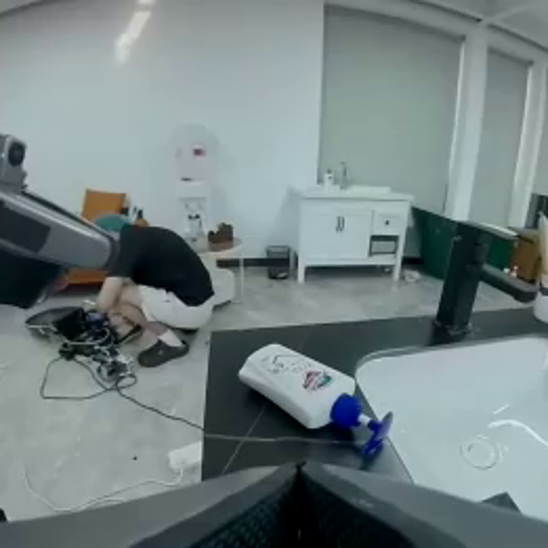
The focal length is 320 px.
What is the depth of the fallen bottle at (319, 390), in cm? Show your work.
Real size ≈ 6.8 cm
Endpoints: (302, 425), (331, 367)
Apparent size = √((331 - 302)² + (425 - 367)²) = 65 px
Distance from the camera = focal length × real size / apparent size = 320 × 6.8 / 65 = 33.5 cm
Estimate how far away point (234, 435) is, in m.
0.29
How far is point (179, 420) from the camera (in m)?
1.23
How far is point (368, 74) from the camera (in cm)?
263.6
